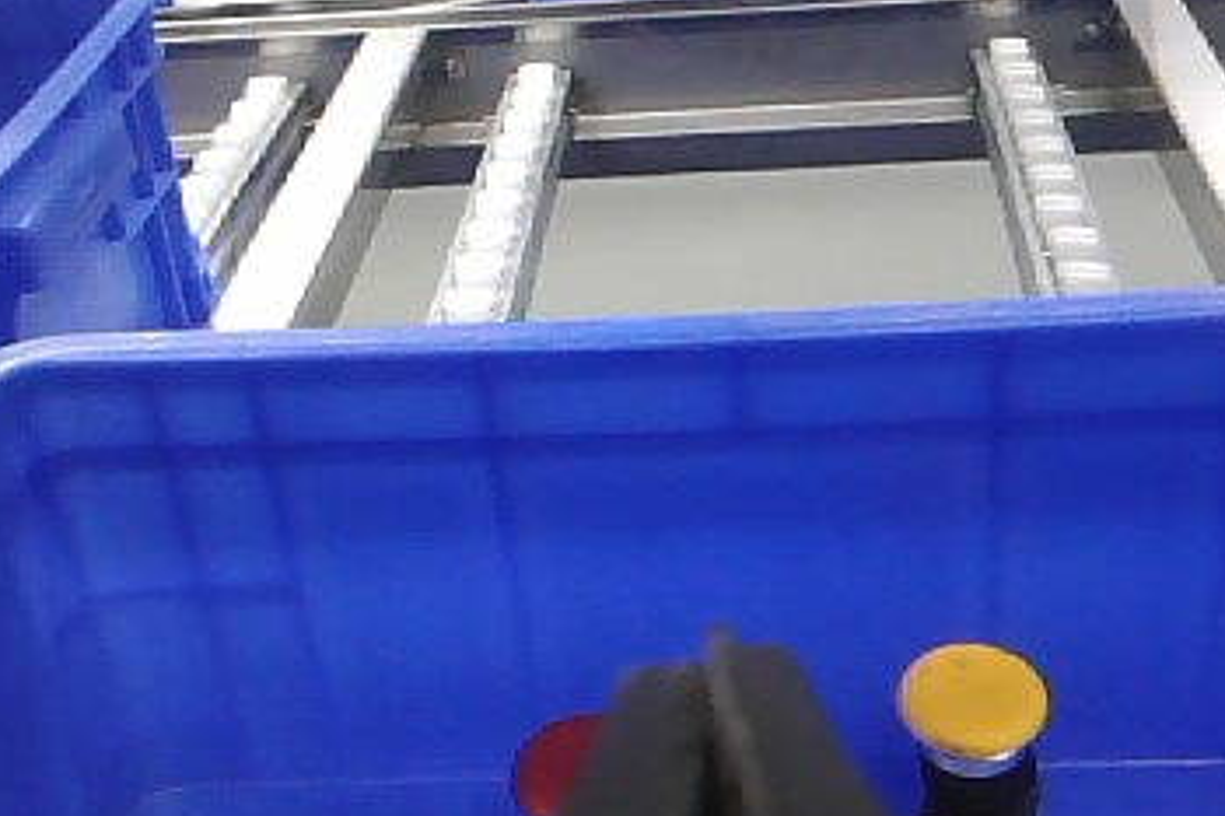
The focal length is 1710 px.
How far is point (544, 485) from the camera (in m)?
0.476
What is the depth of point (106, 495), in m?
0.486
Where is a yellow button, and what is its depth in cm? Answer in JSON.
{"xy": [971, 698], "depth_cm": 44.2}
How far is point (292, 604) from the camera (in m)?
0.502
